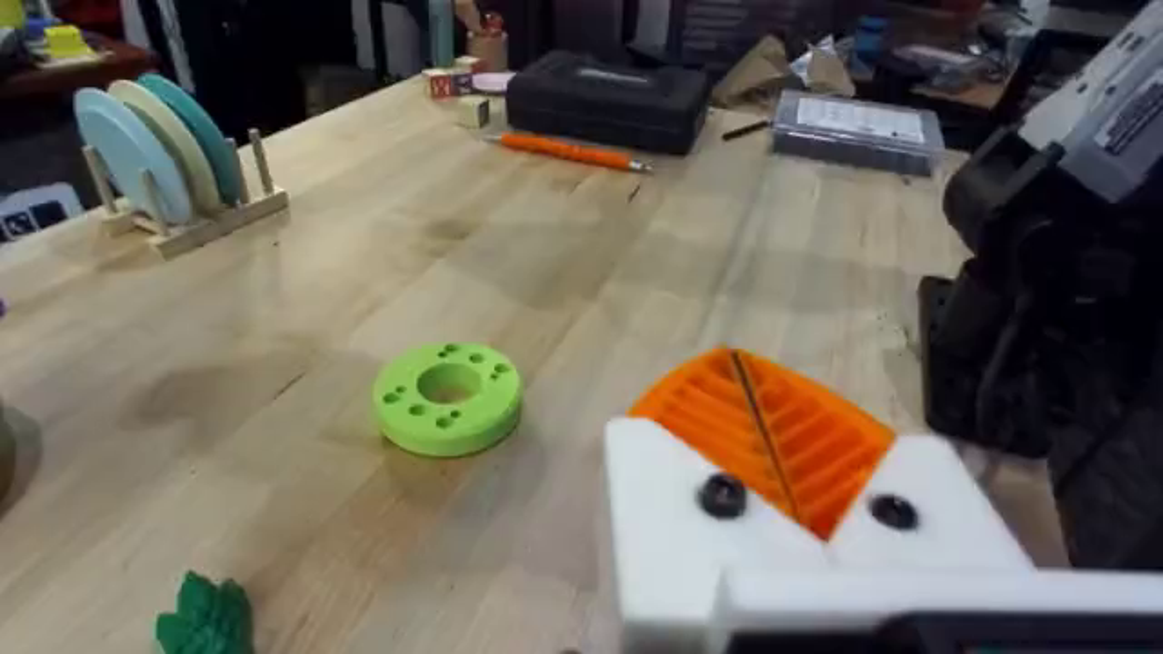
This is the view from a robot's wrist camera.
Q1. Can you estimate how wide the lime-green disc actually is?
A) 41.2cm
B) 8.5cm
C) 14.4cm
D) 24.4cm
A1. B

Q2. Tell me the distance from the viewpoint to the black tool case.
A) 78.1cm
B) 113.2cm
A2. A

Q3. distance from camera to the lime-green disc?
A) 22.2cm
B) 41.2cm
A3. B

